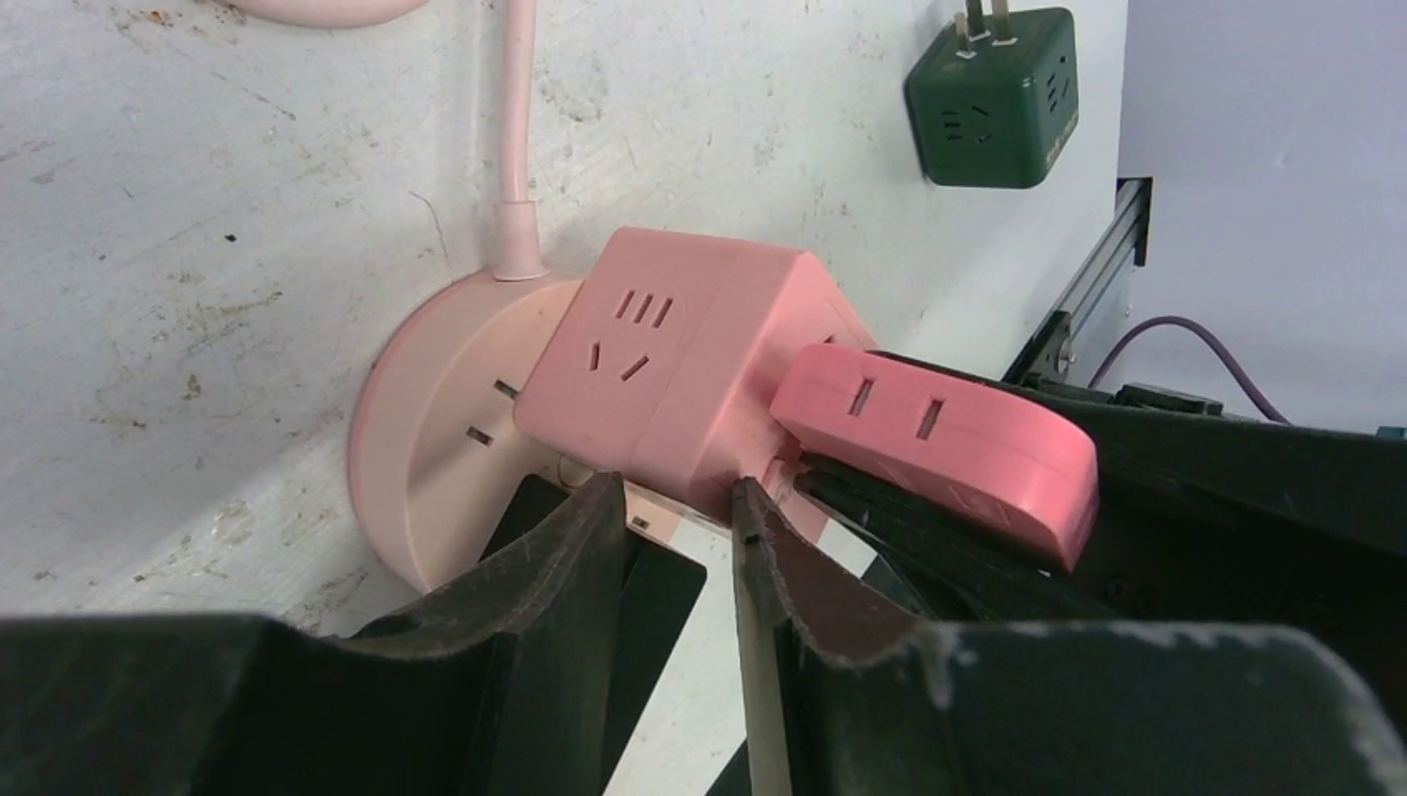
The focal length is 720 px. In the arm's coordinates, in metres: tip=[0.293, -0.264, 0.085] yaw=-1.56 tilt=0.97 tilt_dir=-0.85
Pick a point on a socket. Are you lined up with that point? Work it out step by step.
Socket: at (934, 431)
Where the gripper would land if it went straight down: (674, 488)
Offset right in the picture ≈ 0.011 m
Offset up in the picture ≈ 0.022 m
Picture right, in the arm's axes = (cos(yaw), sin(yaw)) = (cos(-1.56), sin(-1.56)) = (0.011, -1.000)
Picture up, in the arm's axes = (-sin(yaw), cos(yaw)) = (1.000, 0.011)
Move = offset right × picture right + offset up × picture up = 0.011 × (0.011, -1.000) + 0.022 × (1.000, 0.011) = (0.022, -0.011) m
New position = tip + move = (0.293, -0.264) + (0.022, -0.011) = (0.315, -0.275) m
Length of the move = √(0.022² + (-0.011)²) = 0.025 m
Lined up (within 0.02 m)? 0.025 ≥ 0.02, so no
